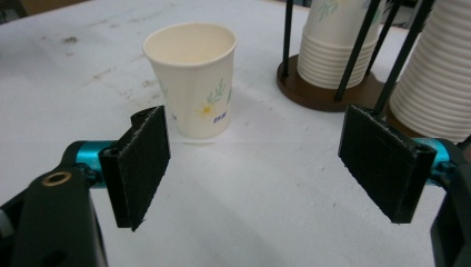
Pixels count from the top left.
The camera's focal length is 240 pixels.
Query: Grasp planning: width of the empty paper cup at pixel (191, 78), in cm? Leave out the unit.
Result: 5.5
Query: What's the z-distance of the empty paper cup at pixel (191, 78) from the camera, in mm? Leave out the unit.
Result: 167
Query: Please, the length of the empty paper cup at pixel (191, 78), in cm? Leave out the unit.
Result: 9.8
